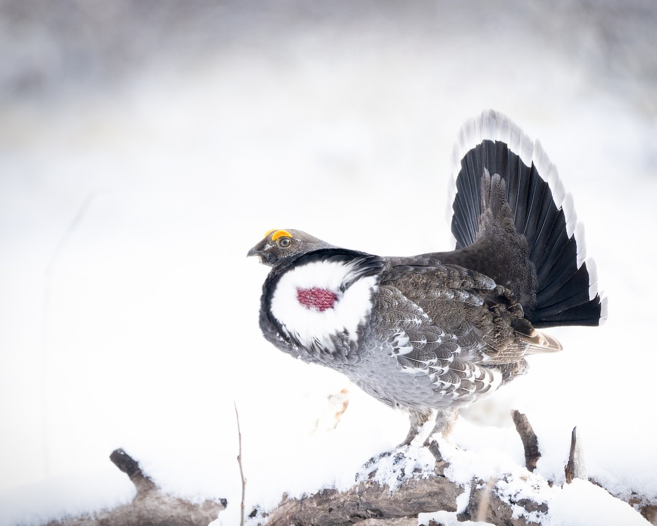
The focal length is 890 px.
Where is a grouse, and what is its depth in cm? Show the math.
Position in the image: (443, 292)
Endpoints: (293, 355), (579, 223)
Span in the image = √((579 - 293)² + (355 - 223)²) = 315 px
Real span ≈ 34.0 cm
Depth = focal length · real span / span in the image = 890 · 34.0 / 315 = 96.1 cm
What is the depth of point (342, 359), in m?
0.92
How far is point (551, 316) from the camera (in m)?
1.02
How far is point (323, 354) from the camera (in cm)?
91.9
